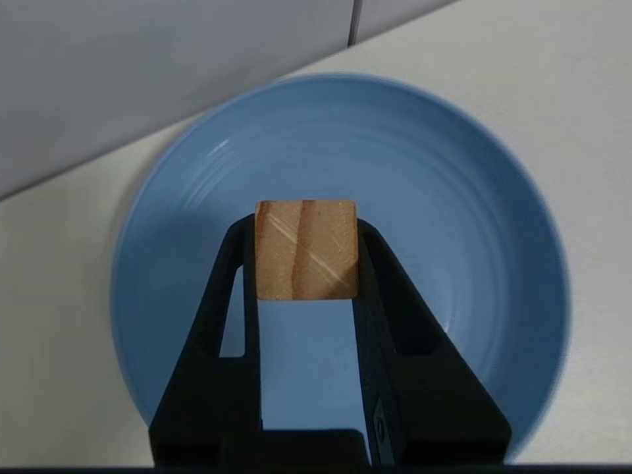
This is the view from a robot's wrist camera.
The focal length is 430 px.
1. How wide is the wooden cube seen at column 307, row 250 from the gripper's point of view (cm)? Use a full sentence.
The wooden cube seen at column 307, row 250 measures 2.7 cm across.
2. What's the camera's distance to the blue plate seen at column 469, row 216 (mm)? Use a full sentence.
The blue plate seen at column 469, row 216 is at a depth of 202 mm.
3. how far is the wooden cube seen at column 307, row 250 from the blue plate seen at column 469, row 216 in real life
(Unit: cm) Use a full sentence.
In the real scene, the blue plate seen at column 469, row 216 and the wooden cube seen at column 307, row 250 are separated by 12.8 cm, point to point.
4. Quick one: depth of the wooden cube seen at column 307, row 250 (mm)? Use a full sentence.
Relative to the camera, the wooden cube seen at column 307, row 250 sits at a depth of 110 mm.
